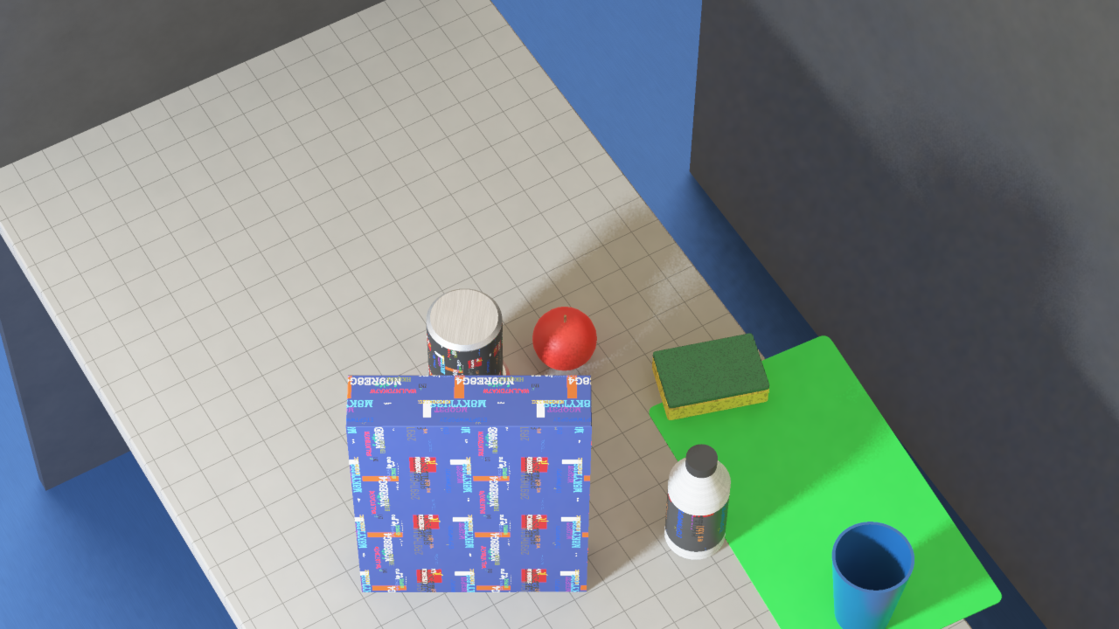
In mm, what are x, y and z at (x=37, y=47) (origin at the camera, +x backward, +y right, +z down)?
(-2952, -538, -275)

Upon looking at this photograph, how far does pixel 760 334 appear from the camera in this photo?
3.707 m

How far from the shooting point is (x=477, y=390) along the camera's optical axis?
8.361 ft

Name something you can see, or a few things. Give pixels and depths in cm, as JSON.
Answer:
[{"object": "cup", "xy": [869, 574], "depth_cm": 275.2}, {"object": "box", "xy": [470, 482], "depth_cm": 260.4}]

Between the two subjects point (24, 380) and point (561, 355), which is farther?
point (24, 380)

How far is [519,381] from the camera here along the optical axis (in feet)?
8.382

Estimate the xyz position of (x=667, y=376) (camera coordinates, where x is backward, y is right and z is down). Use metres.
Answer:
(-2.879, 0.108, 0.063)

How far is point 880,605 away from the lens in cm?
267.9

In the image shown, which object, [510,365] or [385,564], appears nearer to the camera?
[385,564]

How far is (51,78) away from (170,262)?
0.757 ft

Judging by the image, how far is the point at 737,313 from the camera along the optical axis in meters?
3.726

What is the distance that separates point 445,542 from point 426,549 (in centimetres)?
2.4

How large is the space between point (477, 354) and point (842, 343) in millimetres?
980

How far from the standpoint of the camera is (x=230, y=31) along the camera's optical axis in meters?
3.098

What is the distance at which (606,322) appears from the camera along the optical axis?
2953mm

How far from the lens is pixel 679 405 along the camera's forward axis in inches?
112.70

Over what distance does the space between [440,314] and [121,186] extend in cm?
46.2

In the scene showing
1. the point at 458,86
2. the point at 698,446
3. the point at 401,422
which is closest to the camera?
the point at 401,422
